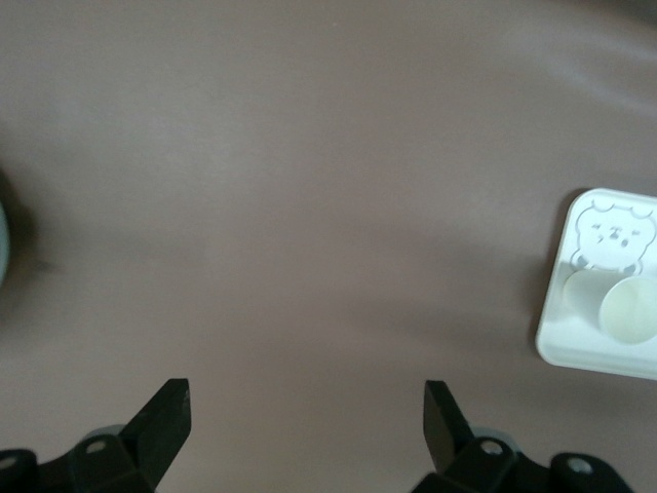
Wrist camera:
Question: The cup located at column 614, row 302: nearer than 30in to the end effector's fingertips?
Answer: Yes

